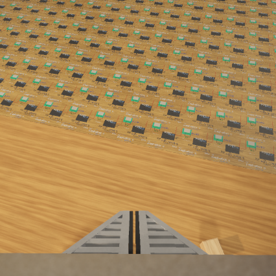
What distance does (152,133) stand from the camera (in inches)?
57.52

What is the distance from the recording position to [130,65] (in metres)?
1.800

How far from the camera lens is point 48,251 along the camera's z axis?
362mm

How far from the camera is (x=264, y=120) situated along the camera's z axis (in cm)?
151.4

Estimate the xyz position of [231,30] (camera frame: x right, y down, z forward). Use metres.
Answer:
(0.722, -0.836, 2.028)

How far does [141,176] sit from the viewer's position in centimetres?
43.0

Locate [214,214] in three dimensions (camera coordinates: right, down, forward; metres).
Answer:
(0.115, 0.116, 0.394)

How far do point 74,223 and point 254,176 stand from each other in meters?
0.299

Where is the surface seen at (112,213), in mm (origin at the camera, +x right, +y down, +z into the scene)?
(-39, 117, 393)

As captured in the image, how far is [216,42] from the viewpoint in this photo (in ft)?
6.351

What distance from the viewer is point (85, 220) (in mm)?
388

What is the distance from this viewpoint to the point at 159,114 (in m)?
1.543

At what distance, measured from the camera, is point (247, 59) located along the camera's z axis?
182.3 cm
